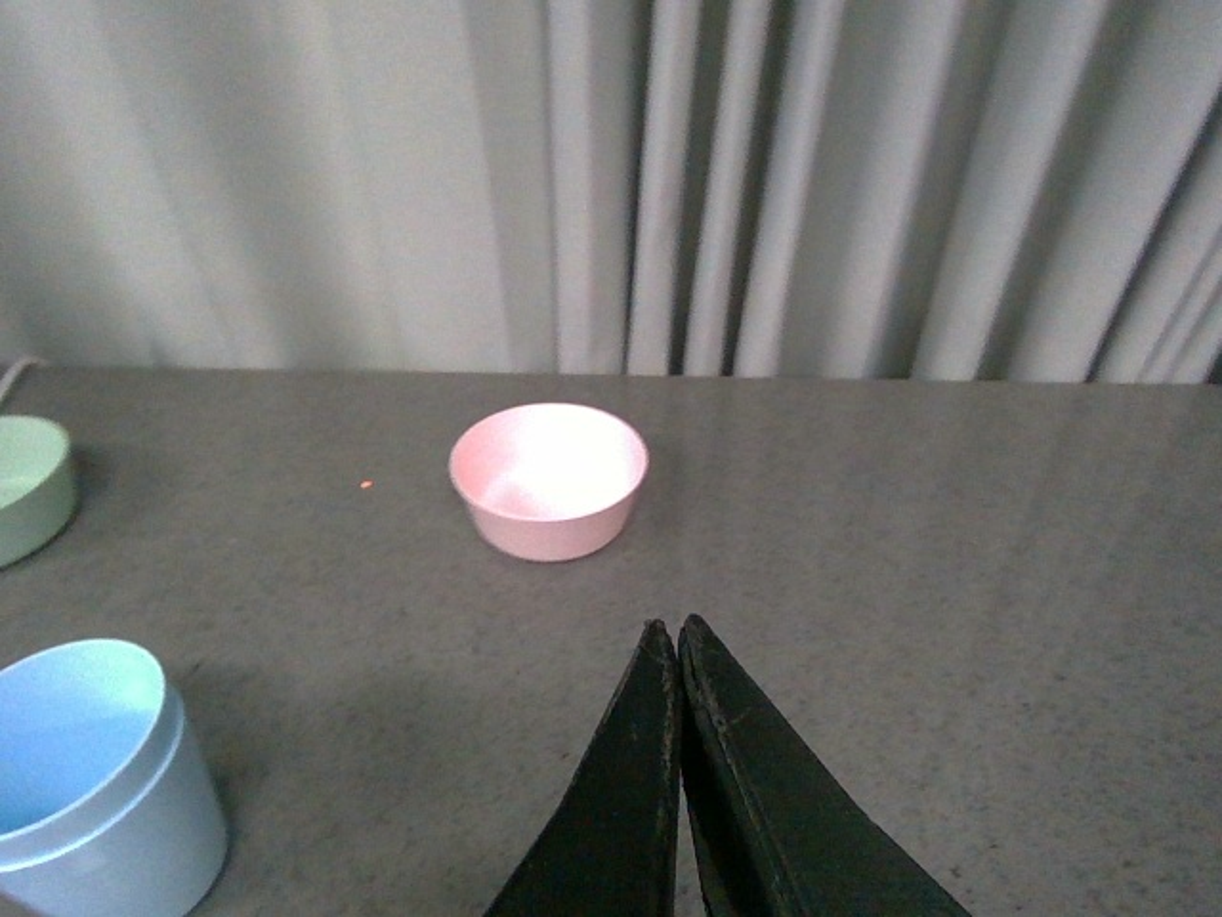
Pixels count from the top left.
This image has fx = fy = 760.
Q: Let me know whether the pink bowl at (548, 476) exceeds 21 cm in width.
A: no
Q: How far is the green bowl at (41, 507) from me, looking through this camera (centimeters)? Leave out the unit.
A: 45.6
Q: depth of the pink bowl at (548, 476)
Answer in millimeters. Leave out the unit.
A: 522
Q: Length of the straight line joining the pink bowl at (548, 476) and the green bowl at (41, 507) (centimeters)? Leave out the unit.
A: 31.0
